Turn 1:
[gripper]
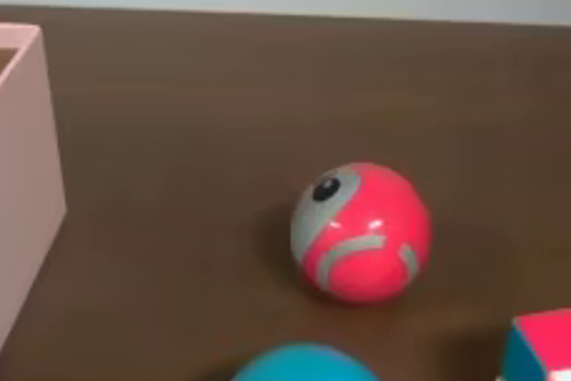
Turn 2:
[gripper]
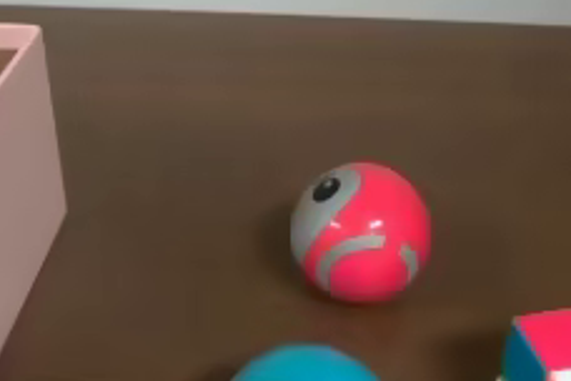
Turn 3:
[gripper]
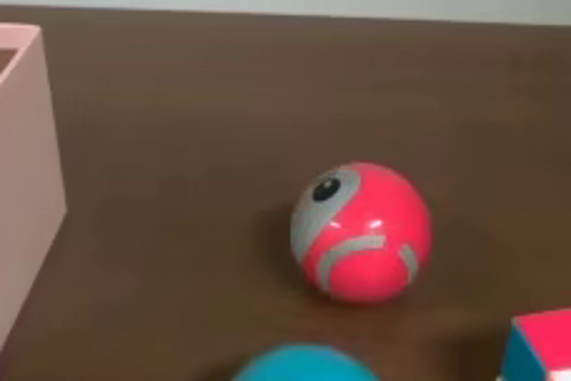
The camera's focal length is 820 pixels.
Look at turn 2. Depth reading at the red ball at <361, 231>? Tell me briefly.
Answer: Maybe 327 mm.
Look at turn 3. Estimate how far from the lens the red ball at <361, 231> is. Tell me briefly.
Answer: The red ball at <361, 231> sits about 327 mm away.
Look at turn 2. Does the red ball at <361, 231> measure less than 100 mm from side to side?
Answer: Yes.
